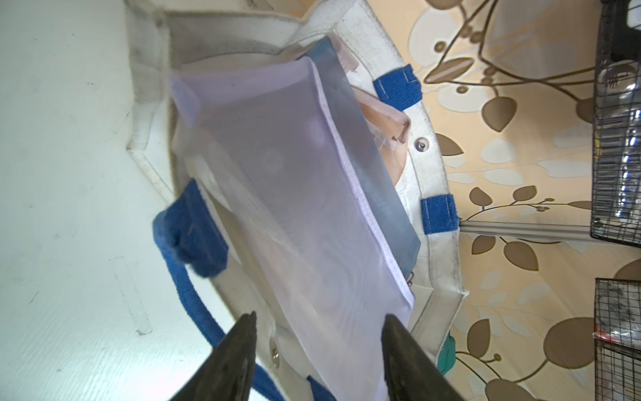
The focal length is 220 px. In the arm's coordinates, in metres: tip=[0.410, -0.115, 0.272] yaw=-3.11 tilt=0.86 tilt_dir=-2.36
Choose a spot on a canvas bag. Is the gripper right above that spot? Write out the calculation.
Canvas bag: at (154, 28)
Spot straight below the gripper: (191, 253)
Gap right in the image ≈ -0.059 m
Gap up in the image ≈ 0.108 m
Image right, in the arm's axes = (cos(yaw), sin(yaw)) = (cos(-3.11), sin(-3.11)) = (-1.000, -0.032)
Image up, in the arm's axes = (-sin(yaw), cos(yaw)) = (0.032, -1.000)
Move = gap right * image right + gap up * image up = -0.059 * (-1.000, -0.032) + 0.108 * (0.032, -1.000) = (0.062, -0.106) m
New position = tip + move = (0.410, -0.115) + (0.062, -0.106) = (0.472, -0.221) m
Distance to move = sqrt(0.062^2 + (-0.106)^2) = 0.123 m
Lined up (within 0.02 m)? 0.123 >= 0.02, so no
